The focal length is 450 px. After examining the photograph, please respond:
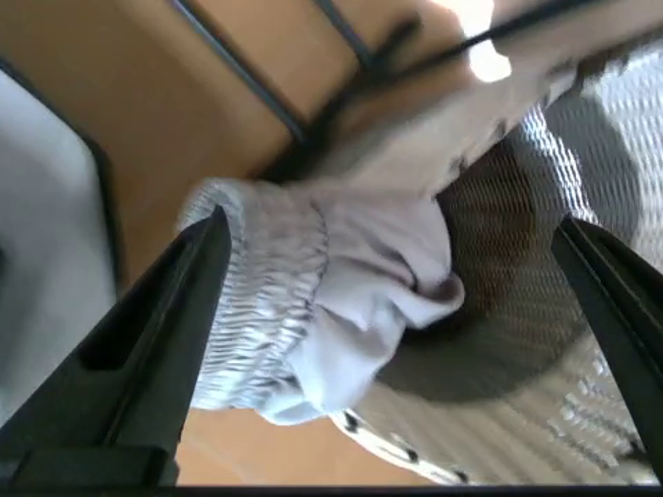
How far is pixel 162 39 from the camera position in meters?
0.54

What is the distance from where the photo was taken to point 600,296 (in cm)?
14.0

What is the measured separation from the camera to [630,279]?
5.09 inches

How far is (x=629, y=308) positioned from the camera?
0.12m
